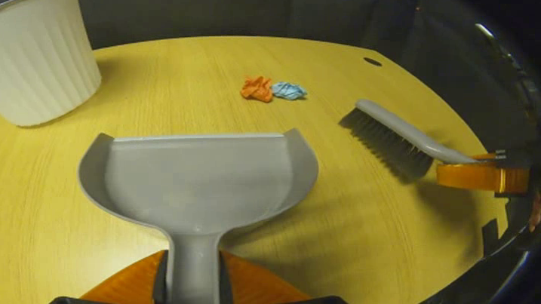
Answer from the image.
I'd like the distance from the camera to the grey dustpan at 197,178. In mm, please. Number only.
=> 208
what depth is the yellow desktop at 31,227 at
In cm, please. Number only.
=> 14.1
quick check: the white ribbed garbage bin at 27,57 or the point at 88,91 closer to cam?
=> white ribbed garbage bin at 27,57
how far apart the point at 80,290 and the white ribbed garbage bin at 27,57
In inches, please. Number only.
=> 11.8
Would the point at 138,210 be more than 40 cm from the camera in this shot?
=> No.
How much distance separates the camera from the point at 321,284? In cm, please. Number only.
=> 17.8
